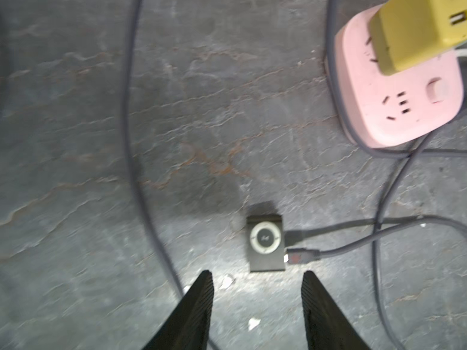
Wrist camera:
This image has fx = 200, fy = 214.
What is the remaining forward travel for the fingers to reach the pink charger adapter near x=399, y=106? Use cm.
Around 9.1 cm to go.
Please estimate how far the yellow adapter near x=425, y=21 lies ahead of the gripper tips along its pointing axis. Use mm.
70 mm more.
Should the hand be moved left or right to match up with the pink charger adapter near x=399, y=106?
Should be right.
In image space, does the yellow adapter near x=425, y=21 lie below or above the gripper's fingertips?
In the image, the yellow adapter near x=425, y=21 is above the gripper's fingertips.
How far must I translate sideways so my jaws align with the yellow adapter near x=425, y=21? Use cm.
My estimate is 9.3 cm to the right.
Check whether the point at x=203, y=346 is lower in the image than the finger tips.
Yes.
